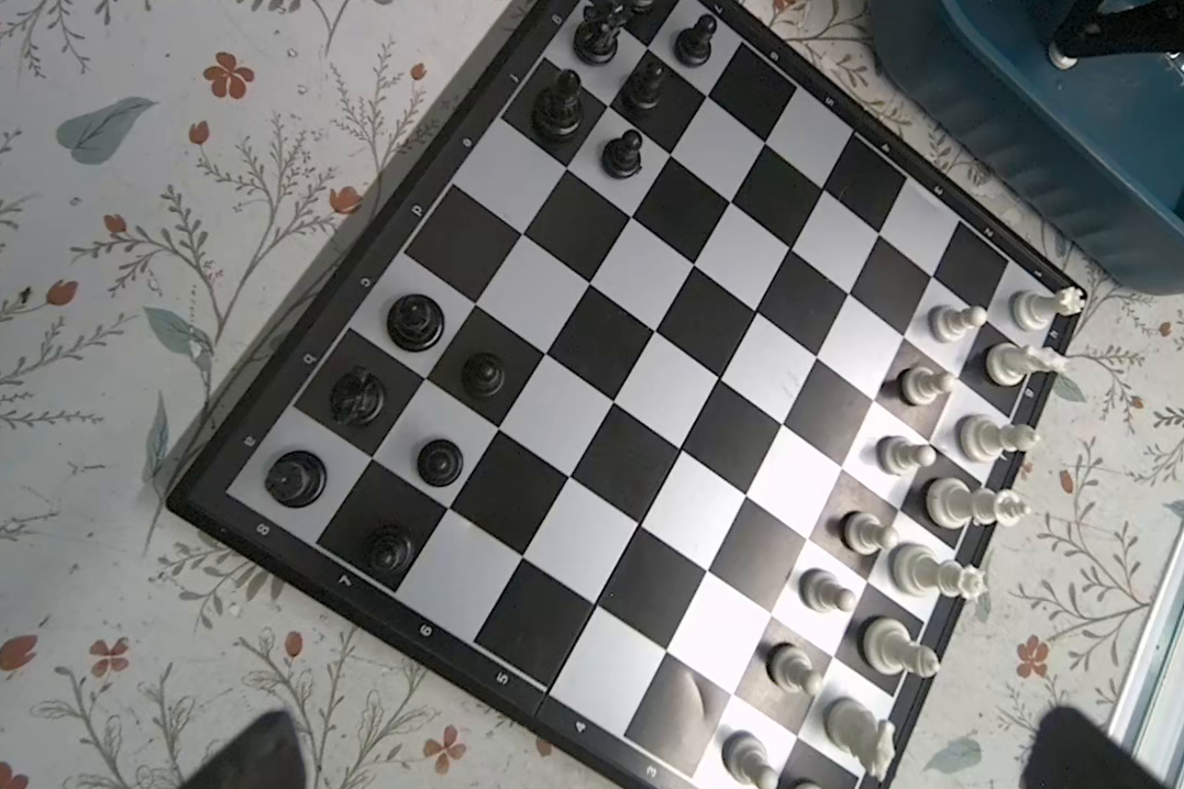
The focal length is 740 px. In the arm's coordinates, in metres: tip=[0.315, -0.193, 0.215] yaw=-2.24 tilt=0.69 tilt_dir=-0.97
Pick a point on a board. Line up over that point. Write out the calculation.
Board: pixel (697, 308)
Going straight down, the gripper lands at: (534, 577)
Error right in the image ≈ 0.063 m
Error up in the image ≈ 0.097 m
Image right, in the arm's axes = (cos(yaw), sin(yaw)) = (cos(-2.24), sin(-2.24)) = (-0.620, -0.784)
Image up, in the arm's axes = (-sin(yaw), cos(yaw)) = (0.784, -0.620)
Move = error right · image right + error up · image up = 0.063 · (-0.620, -0.784) + 0.097 · (0.784, -0.620) = (0.037, -0.110) m
Goal = tip + move = (0.315, -0.193) + (0.037, -0.110) = (0.352, -0.303) m
Distance to move = √(0.037² + (-0.110)²) = 0.116 m
Lined up before moving (within 0.02 m)? 0.116 ≥ 0.02, so no
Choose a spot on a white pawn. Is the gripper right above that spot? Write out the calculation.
White pawn: pixel (953, 321)
Going straight down, the gripper lands at: (534, 577)
Error right in the image ≈ 0.181 m
Error up in the image ≈ 0.097 m
Image right, in the arm's axes = (cos(yaw), sin(yaw)) = (cos(-2.24), sin(-2.24)) = (-0.620, -0.784)
Image up, in the arm's axes = (-sin(yaw), cos(yaw)) = (0.784, -0.620)
Move = error right · image right + error up · image up = 0.181 · (-0.620, -0.784) + 0.097 · (0.784, -0.620) = (-0.036, -0.202) m
Goal = tip + move = (0.315, -0.193) + (-0.036, -0.202) = (0.279, -0.395) m
Distance to move = √((-0.036)² + (-0.202)²) = 0.205 m
Lined up (within 0.02 m)? 0.205 ≥ 0.02, so no
